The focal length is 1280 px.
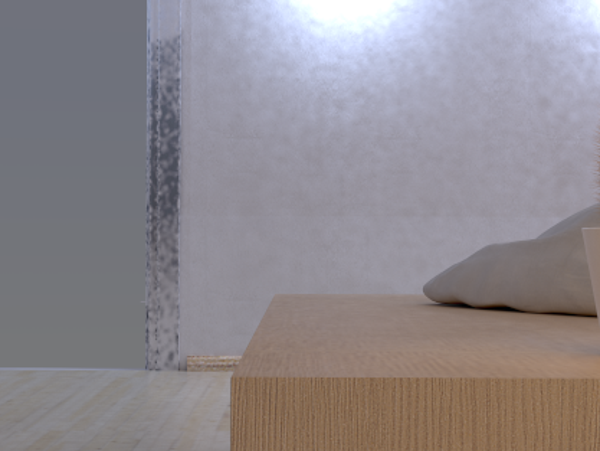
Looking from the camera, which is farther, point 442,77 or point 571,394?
point 442,77

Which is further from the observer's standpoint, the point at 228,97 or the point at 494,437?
the point at 228,97

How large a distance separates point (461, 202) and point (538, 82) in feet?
1.45

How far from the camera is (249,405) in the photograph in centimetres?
110

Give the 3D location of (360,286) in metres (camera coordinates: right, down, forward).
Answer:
(0.19, 0.19, 3.94)

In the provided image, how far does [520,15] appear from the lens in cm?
394

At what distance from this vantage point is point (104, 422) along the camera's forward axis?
2.88m

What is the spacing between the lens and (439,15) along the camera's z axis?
3.95 m

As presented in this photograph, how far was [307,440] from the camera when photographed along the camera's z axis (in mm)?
1103

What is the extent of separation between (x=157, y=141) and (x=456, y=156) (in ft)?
3.04

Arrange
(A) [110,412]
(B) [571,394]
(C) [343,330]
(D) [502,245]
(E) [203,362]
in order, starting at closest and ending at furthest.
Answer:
(B) [571,394] → (C) [343,330] → (D) [502,245] → (A) [110,412] → (E) [203,362]

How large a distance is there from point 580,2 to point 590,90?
274 millimetres

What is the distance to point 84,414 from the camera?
118 inches

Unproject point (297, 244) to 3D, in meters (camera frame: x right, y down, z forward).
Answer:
(-0.01, 0.06, 3.94)

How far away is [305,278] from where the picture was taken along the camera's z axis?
155 inches

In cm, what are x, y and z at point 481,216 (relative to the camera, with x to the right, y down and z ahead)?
(56, -3, 394)

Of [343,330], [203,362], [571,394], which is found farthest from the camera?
[203,362]

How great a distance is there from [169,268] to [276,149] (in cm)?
50

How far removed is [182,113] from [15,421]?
53.0 inches

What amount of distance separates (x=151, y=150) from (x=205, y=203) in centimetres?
23

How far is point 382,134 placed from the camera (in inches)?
155

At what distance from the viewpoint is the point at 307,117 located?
3.95 meters

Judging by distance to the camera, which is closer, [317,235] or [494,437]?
[494,437]
